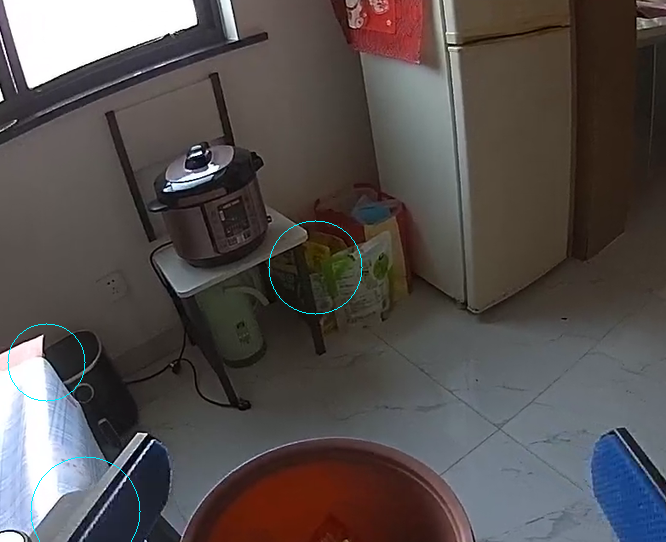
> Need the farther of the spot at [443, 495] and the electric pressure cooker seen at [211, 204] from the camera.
electric pressure cooker seen at [211, 204]
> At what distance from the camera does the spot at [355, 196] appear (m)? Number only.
1.85
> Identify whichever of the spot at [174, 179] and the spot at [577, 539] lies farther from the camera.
spot at [174, 179]
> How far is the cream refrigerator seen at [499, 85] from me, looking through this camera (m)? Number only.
1.28
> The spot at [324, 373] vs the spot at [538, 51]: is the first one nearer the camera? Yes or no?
No.
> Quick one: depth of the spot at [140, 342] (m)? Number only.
1.72
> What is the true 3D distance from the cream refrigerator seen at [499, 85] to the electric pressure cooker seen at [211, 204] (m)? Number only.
0.80
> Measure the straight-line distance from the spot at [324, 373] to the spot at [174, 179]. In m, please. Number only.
0.72
